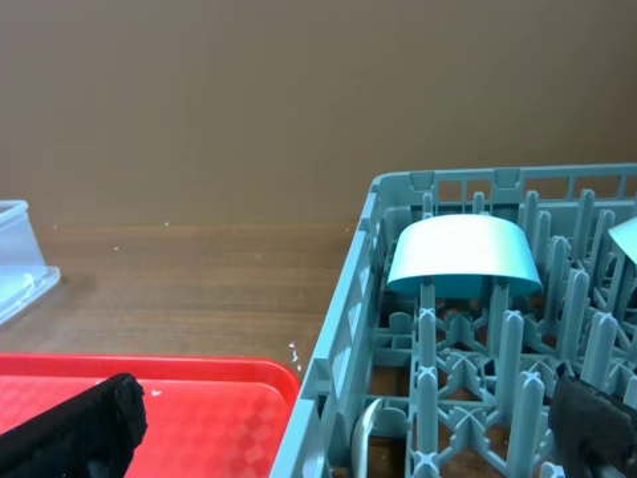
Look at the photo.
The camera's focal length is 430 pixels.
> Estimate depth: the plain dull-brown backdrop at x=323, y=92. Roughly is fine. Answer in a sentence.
The plain dull-brown backdrop at x=323, y=92 has a depth from the camera of 561 millimeters.
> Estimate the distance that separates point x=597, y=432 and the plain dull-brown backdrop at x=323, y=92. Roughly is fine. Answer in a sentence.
The estimated distance from the plain dull-brown backdrop at x=323, y=92 to point x=597, y=432 is 538 millimeters.
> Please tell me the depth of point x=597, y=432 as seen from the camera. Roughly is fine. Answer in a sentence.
Seen from the camera, point x=597, y=432 lies at a depth of 75 millimeters.
